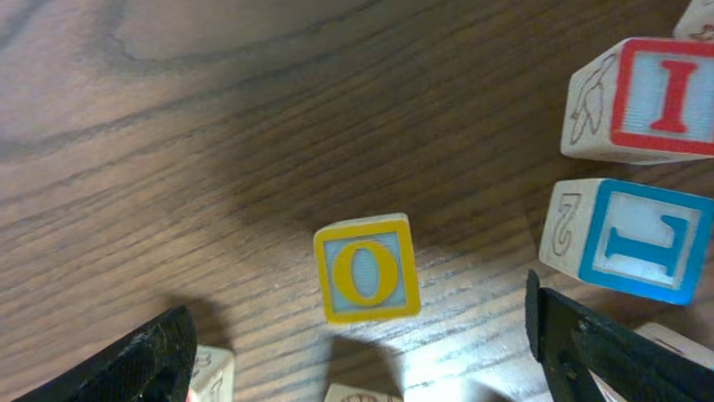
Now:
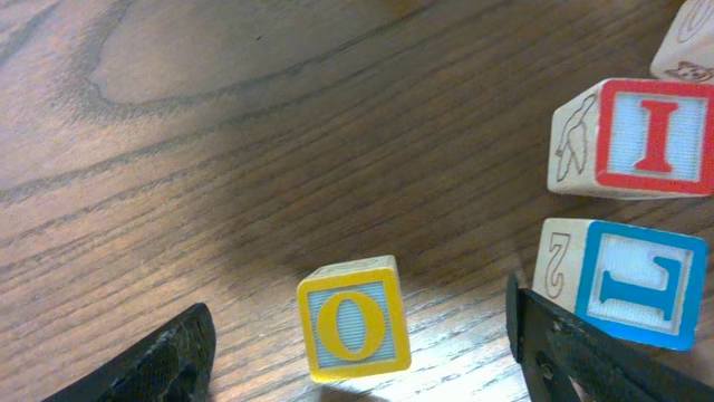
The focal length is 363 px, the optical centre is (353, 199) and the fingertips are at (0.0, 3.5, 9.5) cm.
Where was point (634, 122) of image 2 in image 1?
[652, 82]
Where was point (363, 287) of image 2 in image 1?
[377, 237]
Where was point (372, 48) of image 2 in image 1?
[391, 8]
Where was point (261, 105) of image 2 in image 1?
[281, 64]
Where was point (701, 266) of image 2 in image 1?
[706, 227]
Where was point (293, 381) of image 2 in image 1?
[307, 329]
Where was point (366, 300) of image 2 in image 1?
[380, 250]
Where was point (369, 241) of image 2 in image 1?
[382, 199]
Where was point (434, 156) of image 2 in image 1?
[450, 117]
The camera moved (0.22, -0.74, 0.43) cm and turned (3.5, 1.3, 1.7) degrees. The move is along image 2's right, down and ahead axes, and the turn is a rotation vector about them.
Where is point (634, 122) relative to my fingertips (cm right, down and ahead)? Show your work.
Same point in image 1: (652, 82)
Lens distortion: small
With the camera's turn undone = (652, 82) rotated by (-3.5, -1.3, -1.7) degrees = (630, 100)
Disparity in y = 100 - 122 = -22 px
Pixels from centre = 100 - 199 = -99 px
Depth = (focal length × move down - pixels from centre × move ahead) / disparity = (363 × (-0.74) - (-99) × 0.43) / (-22) = (-268.62 - (-42.57)) / (-22) = -226.05 / (-22) = 10.3 cm
Right of the camera = (x - centre x) × depth / focal length = (634 - 353) × 10.3 / 363 = 8.0 cm
Down from the camera = (y - centre y) × depth / focal length = (122 - 199) × 10.3 / 363 = -2.2 cm
Offset = (right, down, depth) - fingertips = (8.0, -2.2, 10.3) - (0.0, 3.5, 9.5) = (8.0, -5.7, 0.8) cm
Is that point where the fingertips would close? no
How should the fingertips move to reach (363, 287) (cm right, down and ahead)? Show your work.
Same point in image 1: (377, 237)
Lens distortion: small
With the camera's turn undone = (377, 237) rotated by (-3.5, -1.3, -1.7) degrees = (370, 259)
Disparity in y = 259 - 287 = -28 px
Pixels from centre = 259 - 199 = 60 px
Depth = (focal length × move down - pixels from centre × move ahead) / disparity = (363 × (-0.74) - 60 × 0.43) / (-28) = (-268.62 - 25.8) / (-28) = -294.42 / (-28) = 10.5 cm
Right of the camera = (x - centre x) × depth / focal length = (363 - 353) × 10.5 / 363 = 0.3 cm
Down from the camera = (y - centre y) × depth / focal length = (287 - 199) × 10.5 / 363 = 2.5 cm
Offset = (right, down, depth) - fingertips = (0.3, 2.5, 10.5) - (0.0, 3.5, 9.5) = (0.3, -1.0, 1.0) cm
Is that point where the fingertips would close? maybe
